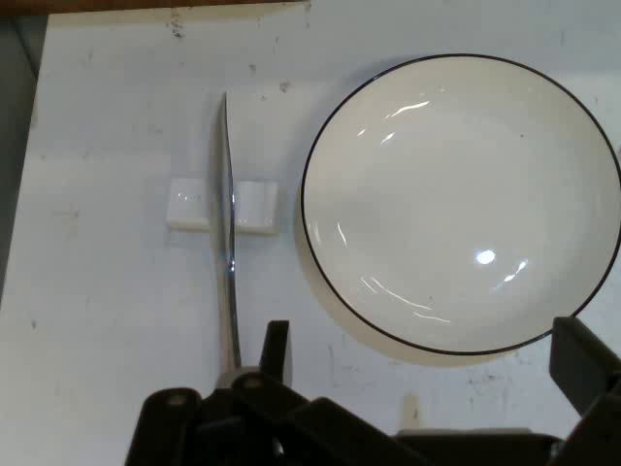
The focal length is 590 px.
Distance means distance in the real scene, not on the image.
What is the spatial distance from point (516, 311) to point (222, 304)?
0.179m

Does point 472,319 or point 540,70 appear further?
point 540,70

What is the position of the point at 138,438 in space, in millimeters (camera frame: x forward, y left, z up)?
(106, 31, -37)

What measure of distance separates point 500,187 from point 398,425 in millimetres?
158

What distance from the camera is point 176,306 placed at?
37.9 centimetres

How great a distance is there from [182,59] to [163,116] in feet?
0.148

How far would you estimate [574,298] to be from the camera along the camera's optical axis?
13.05 inches

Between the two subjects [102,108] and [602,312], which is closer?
[602,312]

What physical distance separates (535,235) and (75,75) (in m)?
0.337

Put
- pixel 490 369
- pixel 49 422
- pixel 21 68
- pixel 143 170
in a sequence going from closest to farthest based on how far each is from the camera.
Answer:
pixel 490 369, pixel 49 422, pixel 143 170, pixel 21 68

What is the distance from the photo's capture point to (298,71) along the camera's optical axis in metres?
0.411

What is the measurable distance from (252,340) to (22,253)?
17.1 centimetres

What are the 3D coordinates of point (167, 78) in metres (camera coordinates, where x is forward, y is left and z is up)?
(0.422, 0.103, 0.110)

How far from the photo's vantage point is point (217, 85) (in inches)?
16.36

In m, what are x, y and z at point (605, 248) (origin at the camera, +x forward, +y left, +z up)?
(0.333, -0.166, -0.009)

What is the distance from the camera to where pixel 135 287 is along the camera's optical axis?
1.265 feet

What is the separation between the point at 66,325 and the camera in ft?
1.263

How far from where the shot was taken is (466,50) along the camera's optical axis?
1.308 ft

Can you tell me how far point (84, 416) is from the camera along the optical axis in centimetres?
36.9

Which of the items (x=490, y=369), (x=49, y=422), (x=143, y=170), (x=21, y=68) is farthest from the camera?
(x=21, y=68)

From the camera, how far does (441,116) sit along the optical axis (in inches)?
14.94

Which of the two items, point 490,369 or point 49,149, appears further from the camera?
point 49,149

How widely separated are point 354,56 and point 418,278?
6.36 inches
